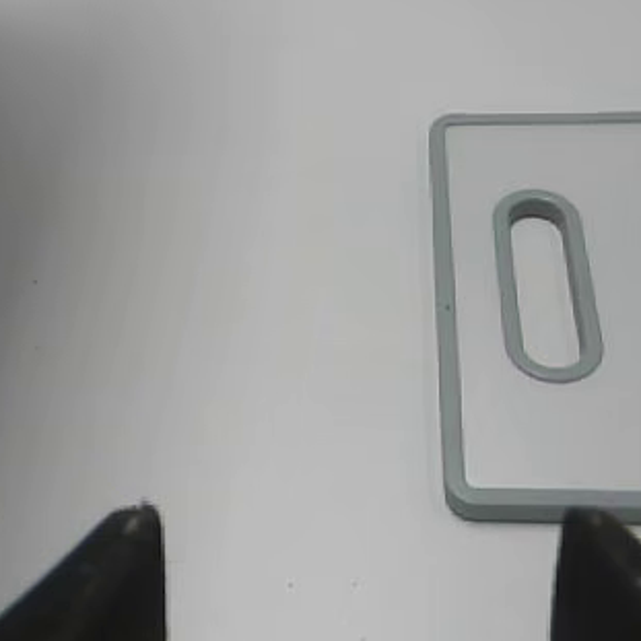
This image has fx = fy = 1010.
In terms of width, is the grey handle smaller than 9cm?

Yes.

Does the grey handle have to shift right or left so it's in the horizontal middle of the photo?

Left.

